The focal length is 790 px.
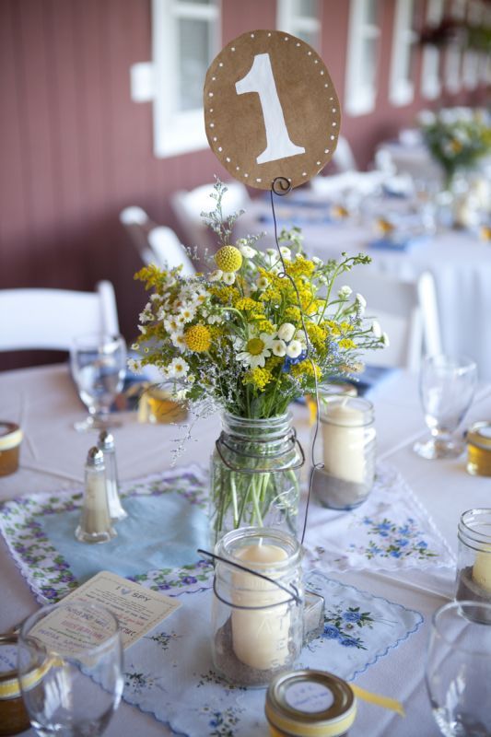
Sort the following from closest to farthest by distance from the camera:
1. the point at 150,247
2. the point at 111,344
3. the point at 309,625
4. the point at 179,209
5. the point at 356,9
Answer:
the point at 309,625
the point at 111,344
the point at 150,247
the point at 179,209
the point at 356,9

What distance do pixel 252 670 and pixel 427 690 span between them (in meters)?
0.20

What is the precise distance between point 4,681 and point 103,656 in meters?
0.16

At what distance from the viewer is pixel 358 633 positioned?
0.92m

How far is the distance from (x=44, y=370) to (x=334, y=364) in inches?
39.4

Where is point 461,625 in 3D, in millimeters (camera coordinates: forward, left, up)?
(719, -198, -236)

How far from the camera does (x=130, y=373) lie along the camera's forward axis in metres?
1.73

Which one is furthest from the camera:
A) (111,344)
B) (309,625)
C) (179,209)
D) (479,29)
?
(479,29)

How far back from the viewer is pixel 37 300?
213cm

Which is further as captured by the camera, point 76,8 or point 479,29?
point 479,29

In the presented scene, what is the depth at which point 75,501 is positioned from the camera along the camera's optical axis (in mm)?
1248

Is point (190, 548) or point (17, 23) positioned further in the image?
point (17, 23)

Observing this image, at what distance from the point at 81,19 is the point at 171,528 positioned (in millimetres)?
2756

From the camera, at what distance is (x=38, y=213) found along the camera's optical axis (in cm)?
326

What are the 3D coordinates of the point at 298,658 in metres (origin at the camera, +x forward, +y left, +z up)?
(0.87, -0.06, -0.32)

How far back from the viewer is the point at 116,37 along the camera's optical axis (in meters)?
3.49

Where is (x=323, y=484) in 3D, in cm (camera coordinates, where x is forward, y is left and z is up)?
(121, -12, -18)

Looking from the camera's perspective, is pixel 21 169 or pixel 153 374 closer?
pixel 153 374

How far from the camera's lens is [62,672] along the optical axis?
68 centimetres

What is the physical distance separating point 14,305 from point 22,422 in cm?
67

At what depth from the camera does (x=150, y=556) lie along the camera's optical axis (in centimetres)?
109

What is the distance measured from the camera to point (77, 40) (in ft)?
10.7

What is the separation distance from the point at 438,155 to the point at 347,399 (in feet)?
9.45
